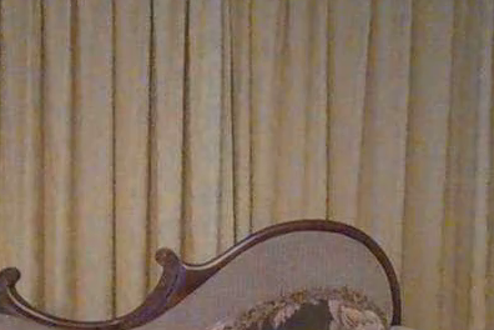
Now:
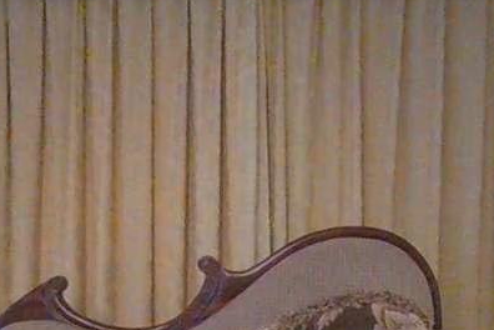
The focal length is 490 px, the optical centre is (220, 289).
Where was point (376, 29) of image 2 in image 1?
[343, 16]
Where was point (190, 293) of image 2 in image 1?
[150, 285]
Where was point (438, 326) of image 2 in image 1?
[397, 321]
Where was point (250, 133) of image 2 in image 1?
[213, 120]
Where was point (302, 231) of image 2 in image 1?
[265, 223]
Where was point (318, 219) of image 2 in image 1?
[282, 211]
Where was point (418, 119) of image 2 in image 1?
[384, 110]
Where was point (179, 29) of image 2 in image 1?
[141, 10]
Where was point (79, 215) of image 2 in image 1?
[37, 203]
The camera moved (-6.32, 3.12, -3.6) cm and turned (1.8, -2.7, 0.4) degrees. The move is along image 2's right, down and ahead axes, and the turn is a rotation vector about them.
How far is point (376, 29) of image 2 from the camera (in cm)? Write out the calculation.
In image 1: (343, 16)
Lens distortion: small
With the camera's turn undone = (343, 16) rotated by (-1.8, 2.7, -0.4) degrees = (364, 32)
Parallax in x = 364 - 376 = -12 px
Pixels from centre = 364 - 220 = 144 px
Depth = (focal length * move right - pixels from centre * move ahead) / parallax = (490 * (-6.32) - 144 * (-3.6)) / (-12) = (-3096.8 - (-518.4)) / (-12) = -2578.4 / (-12) = 214.9 cm
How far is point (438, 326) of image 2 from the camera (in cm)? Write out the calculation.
In image 1: (397, 321)
Lens distortion: small
With the camera's turn undone = (397, 321) rotated by (-1.8, 2.7, -0.4) degrees = (424, 336)
Parallax in x = 424 - 438 = -14 px
Pixels from centre = 424 - 220 = 204 px
Depth = (focal length * move right - pixels from centre * move ahead) / parallax = (490 * (-6.32) - 204 * (-3.6)) / (-14) = (-3096.8 - (-734.4)) / (-14) = -2362.4 / (-14) = 168.7 cm
